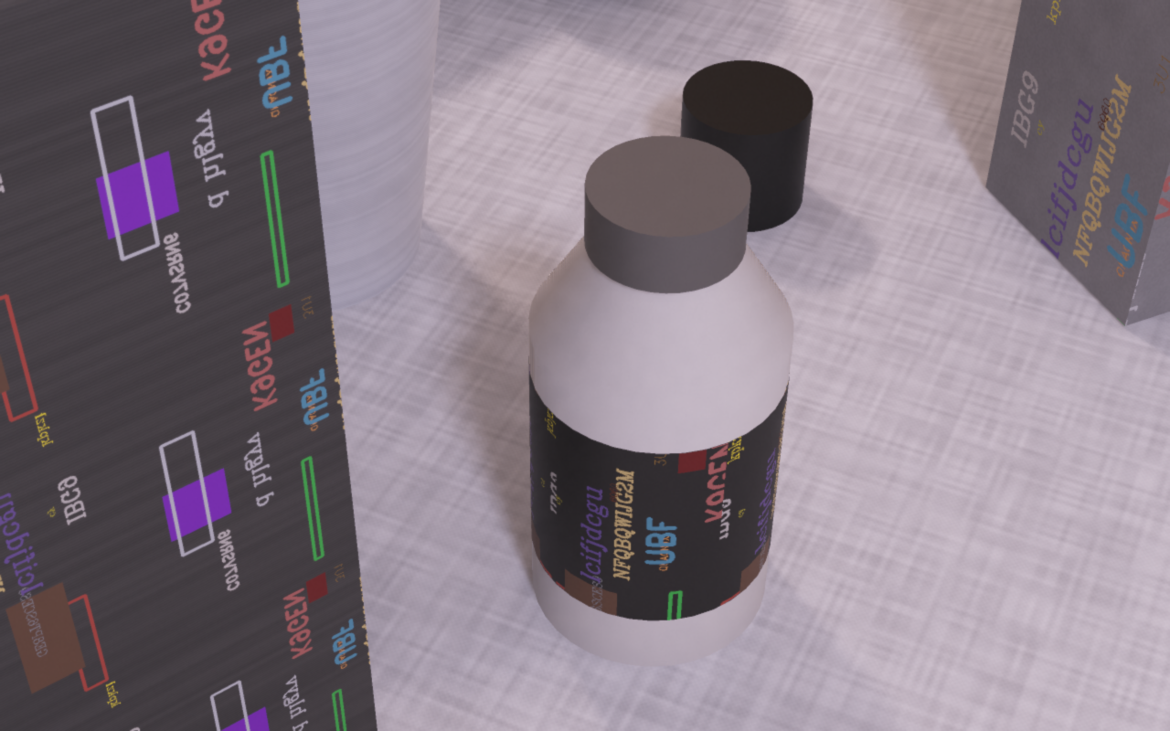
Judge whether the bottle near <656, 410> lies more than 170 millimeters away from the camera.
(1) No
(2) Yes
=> 2
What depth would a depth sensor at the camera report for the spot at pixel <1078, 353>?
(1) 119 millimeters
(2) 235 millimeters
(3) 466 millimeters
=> 3
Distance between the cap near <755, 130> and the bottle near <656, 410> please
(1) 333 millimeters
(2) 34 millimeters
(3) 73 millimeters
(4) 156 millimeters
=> 4
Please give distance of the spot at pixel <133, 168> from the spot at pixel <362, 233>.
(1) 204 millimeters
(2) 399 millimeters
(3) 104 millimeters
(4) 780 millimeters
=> 1
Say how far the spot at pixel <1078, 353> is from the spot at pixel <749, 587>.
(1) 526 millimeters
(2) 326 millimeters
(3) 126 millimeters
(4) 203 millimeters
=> 3
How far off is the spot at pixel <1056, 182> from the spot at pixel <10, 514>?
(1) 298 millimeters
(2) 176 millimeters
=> 1
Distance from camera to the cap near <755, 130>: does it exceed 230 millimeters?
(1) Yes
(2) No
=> 1
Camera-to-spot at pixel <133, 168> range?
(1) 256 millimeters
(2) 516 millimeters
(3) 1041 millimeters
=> 1
